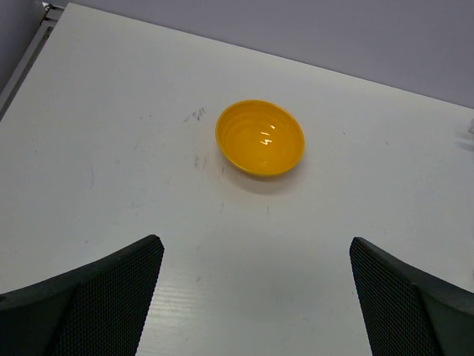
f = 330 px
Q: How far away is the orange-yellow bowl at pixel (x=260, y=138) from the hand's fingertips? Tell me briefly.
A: The orange-yellow bowl at pixel (x=260, y=138) sits 0.363m from the gripper's fingertips.
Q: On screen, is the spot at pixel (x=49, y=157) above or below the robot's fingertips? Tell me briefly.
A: In the picture, the spot at pixel (x=49, y=157) is above the robot's fingertips.
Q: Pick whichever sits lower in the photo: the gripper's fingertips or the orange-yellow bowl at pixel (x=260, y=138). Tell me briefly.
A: In the photo, the gripper's fingertips appear lower than the orange-yellow bowl at pixel (x=260, y=138).
